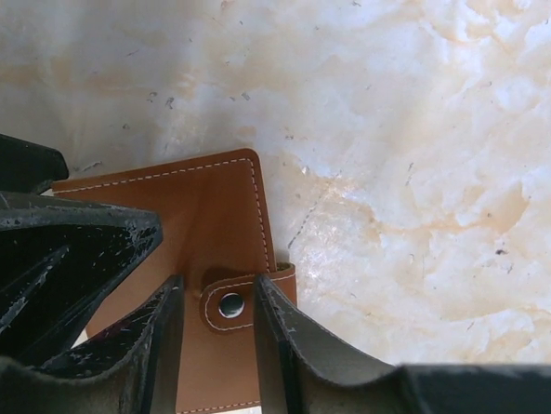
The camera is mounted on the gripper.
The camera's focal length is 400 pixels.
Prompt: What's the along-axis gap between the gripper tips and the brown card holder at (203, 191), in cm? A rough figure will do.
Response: Roughly 2cm ahead of the tips.

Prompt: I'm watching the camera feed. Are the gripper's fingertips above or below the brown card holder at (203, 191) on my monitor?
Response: In the image, the gripper's fingertips are below the brown card holder at (203, 191).

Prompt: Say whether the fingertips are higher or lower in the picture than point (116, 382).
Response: The fingertips are higher in the picture.

